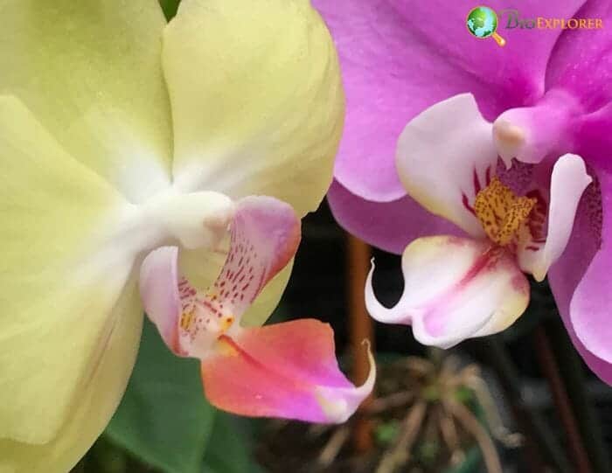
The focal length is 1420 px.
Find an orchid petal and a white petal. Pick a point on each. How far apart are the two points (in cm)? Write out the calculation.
Orchid petal: pixel (282, 373), depth ~ 16.6 cm
White petal: pixel (455, 290), depth ~ 17.8 cm
Difference in the image plane ~ 2.3 cm
Depth difference = 17.8 - 16.6 = 1.2 cm
Total distance = sqrt(difference in the image plane**2 + depth difference**2) = sqrt(2.3**2 + 1.2**2) = 2.6 cm
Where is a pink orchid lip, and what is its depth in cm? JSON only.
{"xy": [258, 351], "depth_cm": 17.0}
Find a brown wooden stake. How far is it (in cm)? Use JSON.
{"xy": [359, 333], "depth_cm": 37.8}
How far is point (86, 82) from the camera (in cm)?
16.8
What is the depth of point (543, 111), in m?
0.186
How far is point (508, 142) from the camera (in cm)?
18.1
